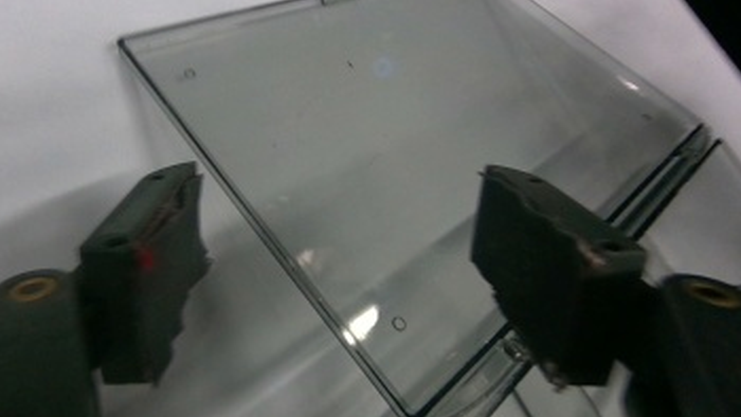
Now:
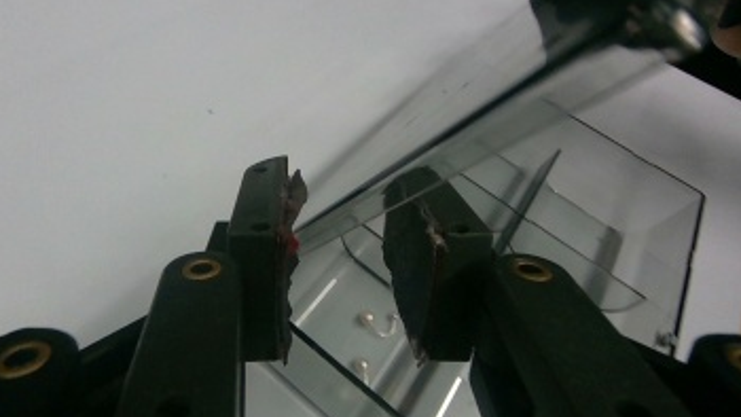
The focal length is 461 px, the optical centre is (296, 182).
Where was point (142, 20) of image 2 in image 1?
out of view
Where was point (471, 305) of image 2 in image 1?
on the gripper
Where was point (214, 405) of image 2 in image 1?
on the gripper
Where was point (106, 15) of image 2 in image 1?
out of view
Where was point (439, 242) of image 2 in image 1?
on the gripper
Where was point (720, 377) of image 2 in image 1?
on the gripper
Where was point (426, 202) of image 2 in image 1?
on the gripper
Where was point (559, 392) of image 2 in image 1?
on the gripper
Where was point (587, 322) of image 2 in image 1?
on the gripper
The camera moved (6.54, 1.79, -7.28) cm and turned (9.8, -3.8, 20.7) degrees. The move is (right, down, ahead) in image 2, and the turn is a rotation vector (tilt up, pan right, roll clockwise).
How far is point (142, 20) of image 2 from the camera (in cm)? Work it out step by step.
In image 1: out of view, so can't triangulate
Depth ≈ 28.8 cm
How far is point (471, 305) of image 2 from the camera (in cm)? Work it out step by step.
In image 1: it moves with the camera, so can't triangulate
Depth ≈ 7.8 cm
